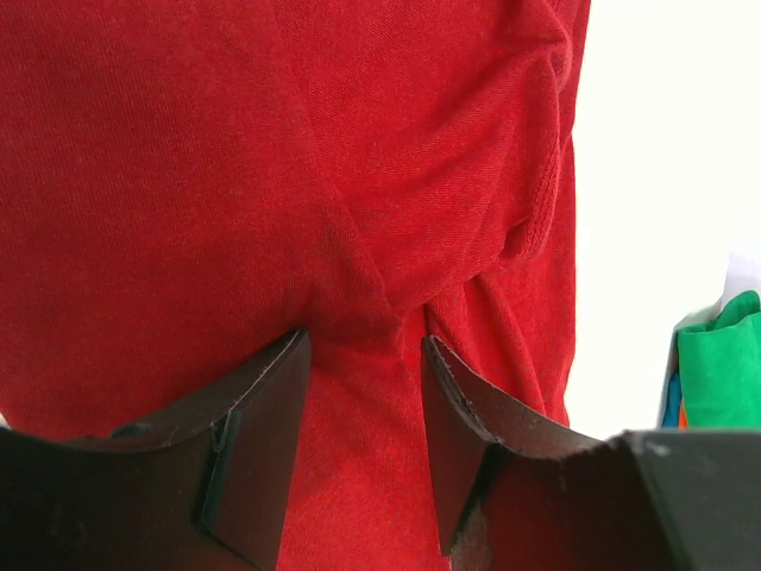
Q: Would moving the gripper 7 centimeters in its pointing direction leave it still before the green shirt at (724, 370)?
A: Yes.
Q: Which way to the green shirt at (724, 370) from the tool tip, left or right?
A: Right.
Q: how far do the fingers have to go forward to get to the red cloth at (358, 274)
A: 1.0 centimeters.
